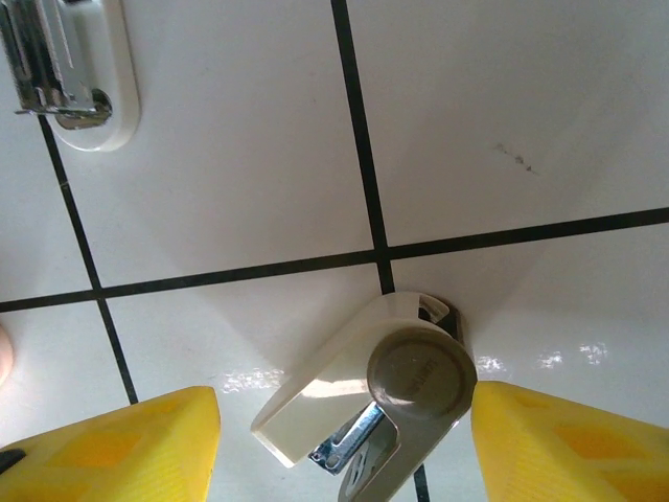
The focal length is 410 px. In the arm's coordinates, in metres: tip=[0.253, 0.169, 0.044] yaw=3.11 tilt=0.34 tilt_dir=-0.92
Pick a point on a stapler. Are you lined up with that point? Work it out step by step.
Stapler: at (398, 381)
Spot straight below the gripper: (346, 400)
Error right in the image ≈ 0.014 m
Error up in the image ≈ 0.013 m
Image right, in the arm's axes = (cos(yaw), sin(yaw)) = (cos(3.11), sin(3.11)) = (-1.000, 0.032)
Image up, in the arm's axes = (-sin(yaw), cos(yaw)) = (-0.032, -1.000)
Move = error right * image right + error up * image up = 0.014 * (-1.000, 0.032) + 0.013 * (-0.032, -1.000) = (-0.014, -0.013) m
Goal = tip + move = (0.253, 0.169) + (-0.014, -0.013) = (0.239, 0.156) m
Length of the move = sqrt((-0.014)^2 + (-0.013)^2) = 0.019 m
Lined up (within 0.02 m)? 0.019 < 0.02, so yes
